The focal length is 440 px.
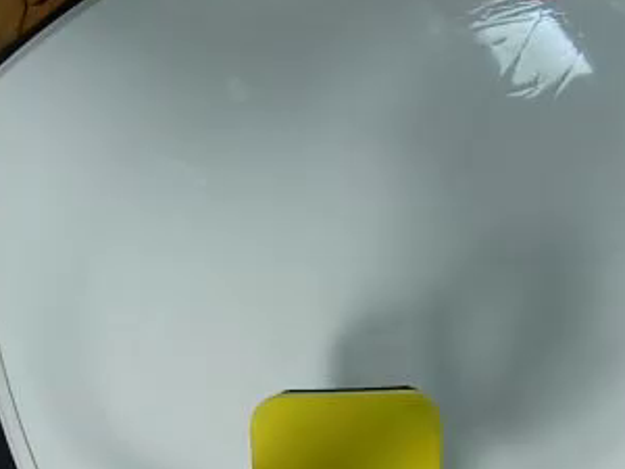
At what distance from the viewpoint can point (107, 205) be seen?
20.9 cm

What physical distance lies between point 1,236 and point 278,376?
0.195 m

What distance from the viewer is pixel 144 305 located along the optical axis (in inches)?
7.51

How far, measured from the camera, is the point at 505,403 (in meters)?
0.154

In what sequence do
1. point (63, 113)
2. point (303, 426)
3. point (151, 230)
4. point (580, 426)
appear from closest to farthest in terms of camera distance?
1. point (303, 426)
2. point (580, 426)
3. point (151, 230)
4. point (63, 113)

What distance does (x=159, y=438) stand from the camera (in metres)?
0.173

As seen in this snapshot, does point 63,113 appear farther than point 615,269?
Yes

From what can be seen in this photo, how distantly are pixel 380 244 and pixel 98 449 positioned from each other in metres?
0.163

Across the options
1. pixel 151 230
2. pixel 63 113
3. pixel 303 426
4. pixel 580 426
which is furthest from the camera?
pixel 63 113

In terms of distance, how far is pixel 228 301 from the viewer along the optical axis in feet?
0.604

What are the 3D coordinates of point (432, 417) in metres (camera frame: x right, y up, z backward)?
(0.029, -0.043, -0.095)

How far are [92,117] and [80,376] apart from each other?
0.470 ft

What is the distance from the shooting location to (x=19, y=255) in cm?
21.4

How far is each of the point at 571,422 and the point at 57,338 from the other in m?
0.248

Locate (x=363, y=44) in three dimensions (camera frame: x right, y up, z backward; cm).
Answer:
(2.3, 9.9, -21.0)

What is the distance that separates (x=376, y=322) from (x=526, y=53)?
0.159 m

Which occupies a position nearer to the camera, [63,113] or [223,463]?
[223,463]

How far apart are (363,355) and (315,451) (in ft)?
0.245

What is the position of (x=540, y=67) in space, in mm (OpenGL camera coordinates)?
(111, 93, -193)

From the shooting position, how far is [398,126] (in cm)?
19.4

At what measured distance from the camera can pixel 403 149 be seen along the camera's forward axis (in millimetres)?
190

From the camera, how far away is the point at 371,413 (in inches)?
3.85
